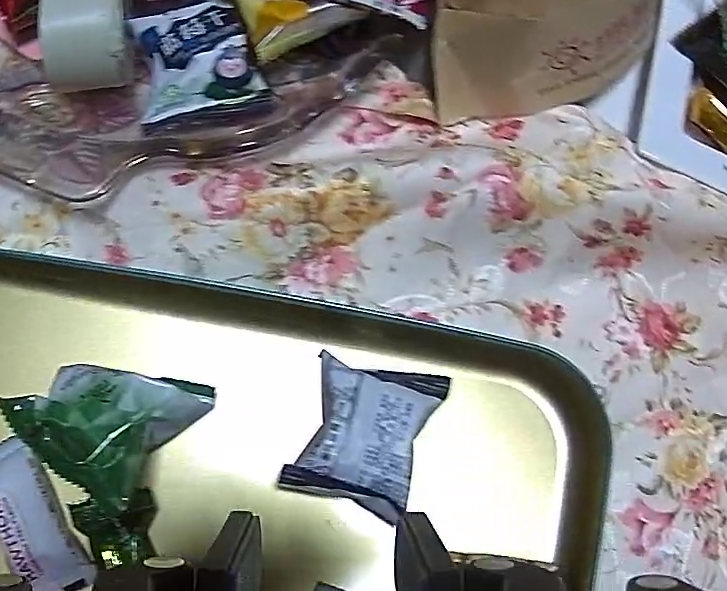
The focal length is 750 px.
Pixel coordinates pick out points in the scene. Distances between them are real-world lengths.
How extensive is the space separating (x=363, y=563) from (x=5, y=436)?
0.148 meters

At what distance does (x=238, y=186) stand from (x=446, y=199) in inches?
3.14

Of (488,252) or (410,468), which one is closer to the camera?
(410,468)

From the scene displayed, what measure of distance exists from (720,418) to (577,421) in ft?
0.247

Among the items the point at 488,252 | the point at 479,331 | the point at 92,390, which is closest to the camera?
the point at 92,390

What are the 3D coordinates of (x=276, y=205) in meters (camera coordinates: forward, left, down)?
(0.278, 0.032, -0.034)

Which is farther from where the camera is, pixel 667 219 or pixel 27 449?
pixel 667 219

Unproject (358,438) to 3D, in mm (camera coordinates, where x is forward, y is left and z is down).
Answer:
(258, 2, 50)

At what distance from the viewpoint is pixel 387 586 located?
26.5 cm

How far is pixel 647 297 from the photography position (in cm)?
30.8

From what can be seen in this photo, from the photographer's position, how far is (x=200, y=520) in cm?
26.5

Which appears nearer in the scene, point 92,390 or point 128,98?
point 92,390

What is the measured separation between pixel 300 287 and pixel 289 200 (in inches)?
1.40

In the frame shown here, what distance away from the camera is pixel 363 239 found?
0.954ft

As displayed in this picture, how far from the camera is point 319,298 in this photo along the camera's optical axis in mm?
266

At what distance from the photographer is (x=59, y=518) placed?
254 mm

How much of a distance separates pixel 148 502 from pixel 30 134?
0.150 meters

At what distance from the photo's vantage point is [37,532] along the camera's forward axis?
247 millimetres

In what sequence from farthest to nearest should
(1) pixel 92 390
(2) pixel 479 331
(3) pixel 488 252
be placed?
(3) pixel 488 252 > (2) pixel 479 331 > (1) pixel 92 390

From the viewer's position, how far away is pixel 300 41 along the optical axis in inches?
11.10

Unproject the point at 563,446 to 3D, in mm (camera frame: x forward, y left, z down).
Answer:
(284, -80, 59)

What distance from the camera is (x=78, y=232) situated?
0.936 feet

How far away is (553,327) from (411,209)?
77 mm
